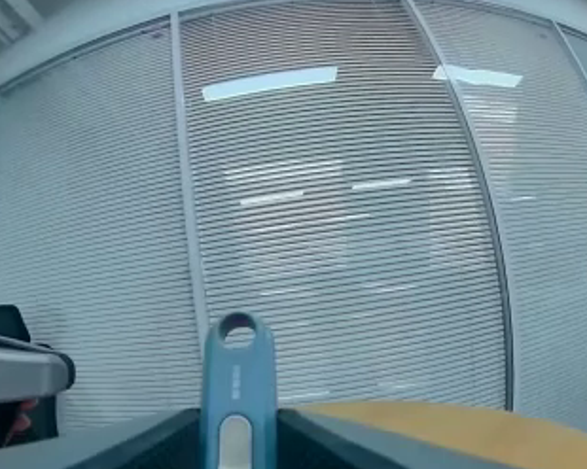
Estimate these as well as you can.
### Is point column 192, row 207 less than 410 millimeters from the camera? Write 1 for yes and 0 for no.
0

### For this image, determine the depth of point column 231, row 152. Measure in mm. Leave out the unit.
1009

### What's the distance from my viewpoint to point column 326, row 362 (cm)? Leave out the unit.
87.8

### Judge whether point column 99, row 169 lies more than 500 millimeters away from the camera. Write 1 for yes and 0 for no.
1

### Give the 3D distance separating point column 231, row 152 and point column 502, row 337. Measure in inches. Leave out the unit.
47.3

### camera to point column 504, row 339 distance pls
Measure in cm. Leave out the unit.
92.7

